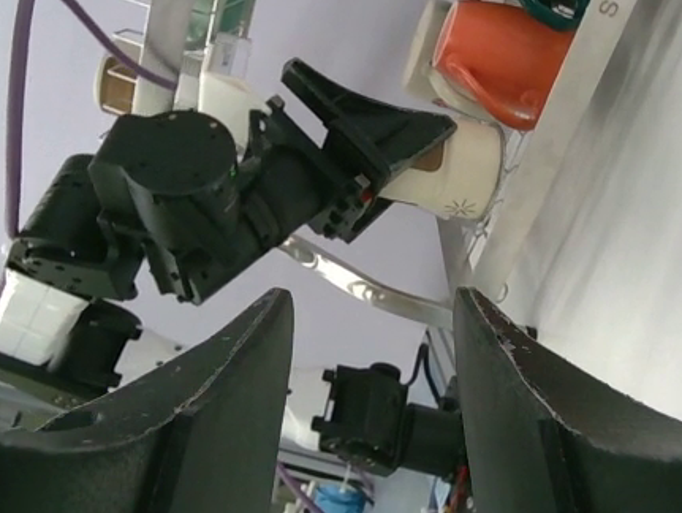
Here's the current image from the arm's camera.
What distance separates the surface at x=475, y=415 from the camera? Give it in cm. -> 11.4 centimeters
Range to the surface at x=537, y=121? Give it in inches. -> 17.2 inches
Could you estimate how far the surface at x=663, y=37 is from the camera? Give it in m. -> 0.439 meters
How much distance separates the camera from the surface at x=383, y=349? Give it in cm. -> 92.2 centimeters
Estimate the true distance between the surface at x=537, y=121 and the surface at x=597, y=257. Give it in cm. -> 11.4 centimeters
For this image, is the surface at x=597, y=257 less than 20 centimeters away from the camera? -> nope
